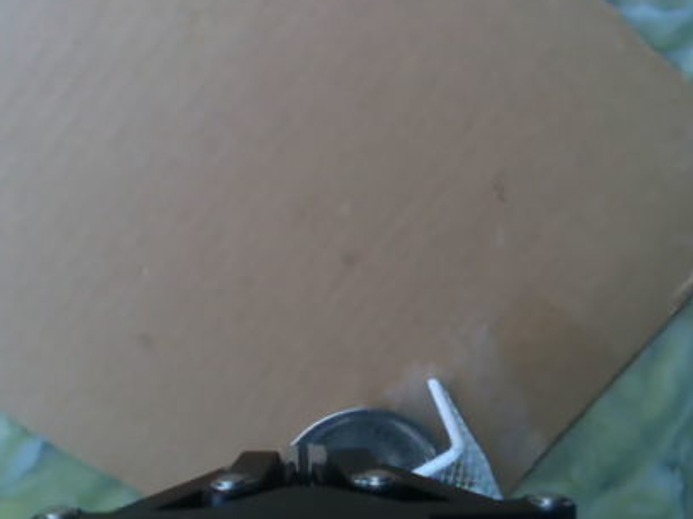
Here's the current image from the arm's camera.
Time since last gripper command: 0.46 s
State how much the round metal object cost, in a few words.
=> Can't tell from the photo
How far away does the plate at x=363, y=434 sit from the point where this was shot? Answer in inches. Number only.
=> 13.9
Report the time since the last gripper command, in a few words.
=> 0.46 s
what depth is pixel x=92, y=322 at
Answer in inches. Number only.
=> 13.0
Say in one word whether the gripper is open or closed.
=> Closed
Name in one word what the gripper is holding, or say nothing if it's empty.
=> Nothing
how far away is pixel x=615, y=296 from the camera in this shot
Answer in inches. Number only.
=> 14.0
